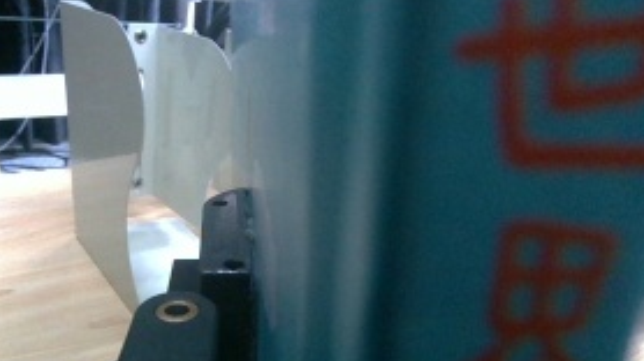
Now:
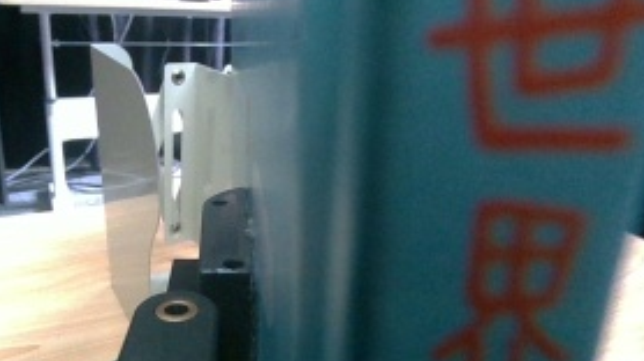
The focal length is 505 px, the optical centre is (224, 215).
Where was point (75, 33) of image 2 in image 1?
[3, 7]
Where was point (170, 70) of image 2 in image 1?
[133, 29]
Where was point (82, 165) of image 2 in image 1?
[13, 146]
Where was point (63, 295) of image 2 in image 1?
[29, 247]
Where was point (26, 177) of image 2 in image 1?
out of view
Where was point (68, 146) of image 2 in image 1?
out of view
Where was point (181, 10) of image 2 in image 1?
out of view
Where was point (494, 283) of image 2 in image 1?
on the gripper
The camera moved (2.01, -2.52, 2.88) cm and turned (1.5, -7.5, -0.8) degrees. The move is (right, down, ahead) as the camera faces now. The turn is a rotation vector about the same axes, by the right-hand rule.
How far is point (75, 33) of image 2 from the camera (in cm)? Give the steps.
In image 1: (3, 7)
Lens distortion: small
Corrected for the turn = (3, 7) rotated by (-1.5, 7.5, 0.8) degrees = (82, 29)
Disparity in x = 82 − 75 = 7 px, too small to triangulate
Depth by eye ≈ 183.4 cm
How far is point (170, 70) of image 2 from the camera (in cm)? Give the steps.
In image 1: (133, 29)
Lens distortion: small
Corrected for the turn = (133, 29) rotated by (-1.5, 7.5, 0.8) degrees = (203, 46)
Disparity in x = 203 − 170 = 33 px
Pixels from centre = 203 − 224 = -21 px
Depth = (focal length × move right − pixels from centre × move ahead) ÷ disparity = (505 × 2.01 − (-21) × 2.88) ÷ 33 = (1015.05 − (-60.48)) ÷ 33 = 1075.53 ÷ 33 = 32.6 cm
